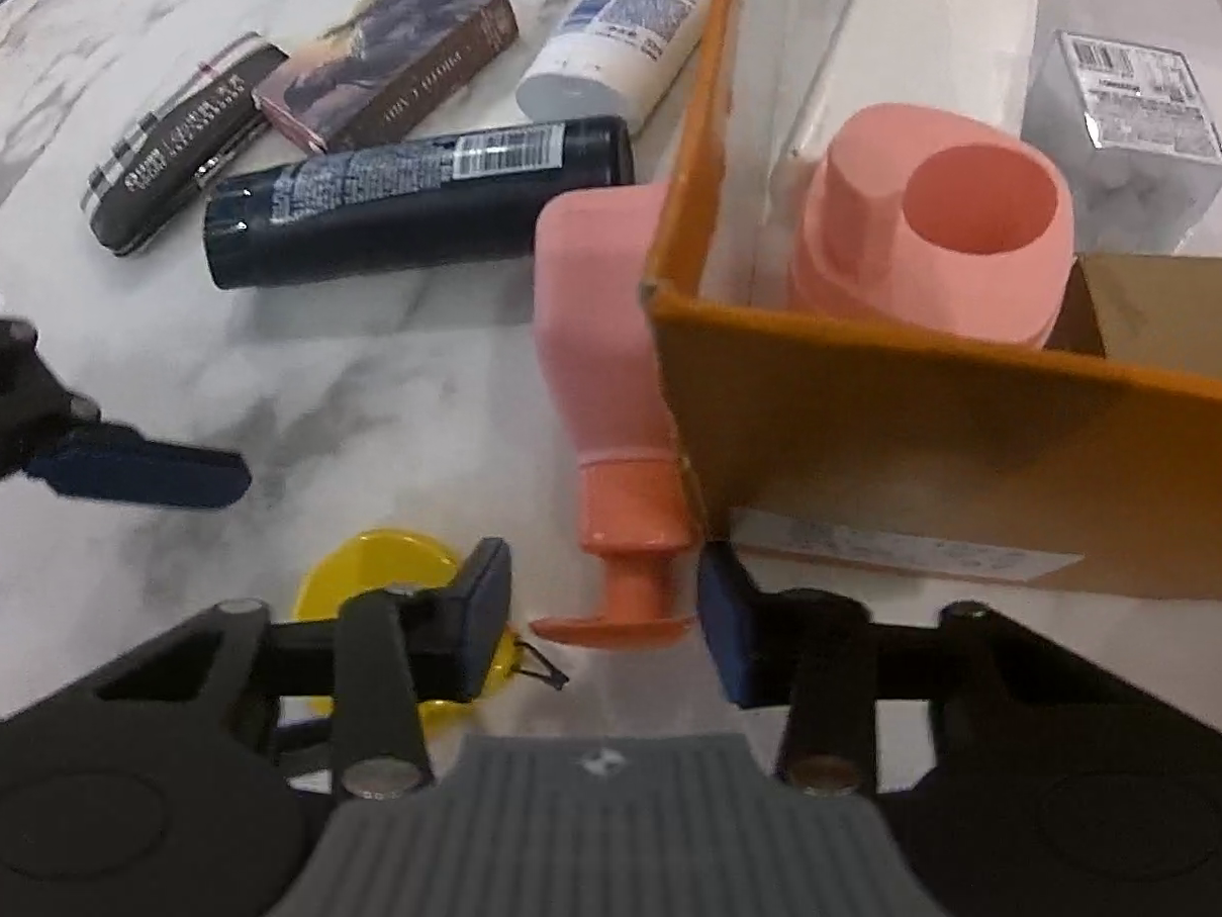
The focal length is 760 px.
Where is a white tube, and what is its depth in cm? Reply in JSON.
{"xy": [632, 24], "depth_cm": 22.2}
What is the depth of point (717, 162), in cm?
9.0
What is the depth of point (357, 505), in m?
0.20
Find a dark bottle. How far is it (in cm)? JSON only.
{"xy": [453, 198], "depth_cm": 20.0}
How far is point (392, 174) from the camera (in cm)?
20.4
